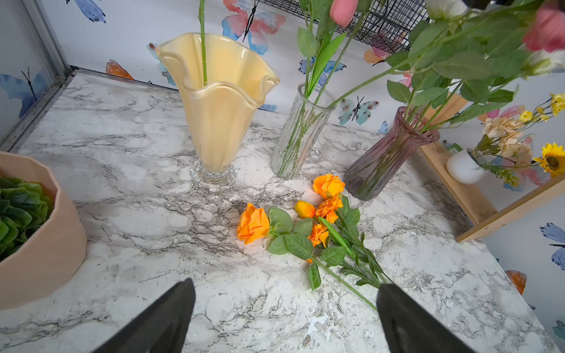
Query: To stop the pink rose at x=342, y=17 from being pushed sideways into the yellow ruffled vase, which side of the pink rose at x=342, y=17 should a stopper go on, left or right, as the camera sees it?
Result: left
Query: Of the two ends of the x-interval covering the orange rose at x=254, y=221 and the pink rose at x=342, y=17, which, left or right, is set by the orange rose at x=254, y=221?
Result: left
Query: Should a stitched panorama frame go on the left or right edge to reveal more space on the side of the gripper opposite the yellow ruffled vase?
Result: right
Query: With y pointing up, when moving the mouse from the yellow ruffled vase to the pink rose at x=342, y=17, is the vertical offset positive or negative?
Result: positive
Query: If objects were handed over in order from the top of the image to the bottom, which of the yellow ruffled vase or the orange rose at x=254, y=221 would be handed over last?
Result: the orange rose
